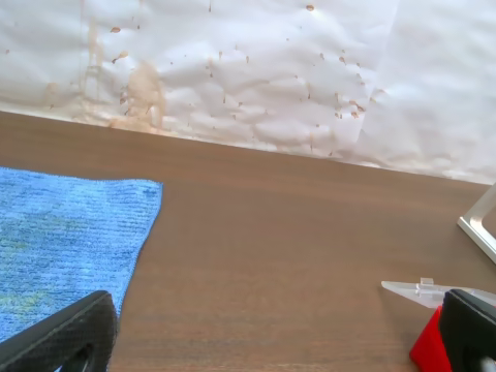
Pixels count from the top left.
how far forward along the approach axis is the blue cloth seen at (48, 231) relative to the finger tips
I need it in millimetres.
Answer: 194 mm
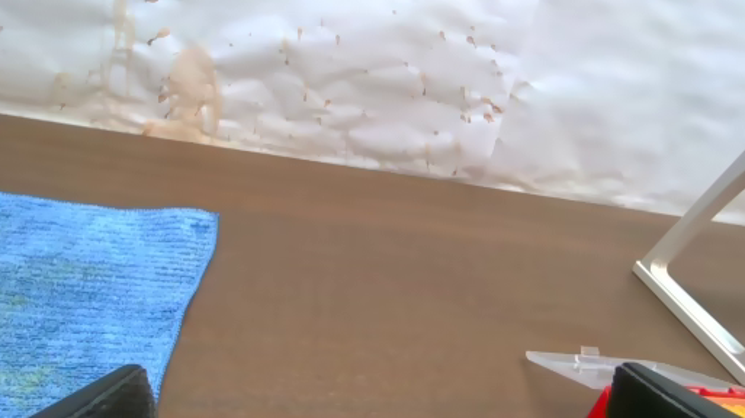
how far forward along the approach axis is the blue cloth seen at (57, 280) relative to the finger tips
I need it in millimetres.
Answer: 195 mm
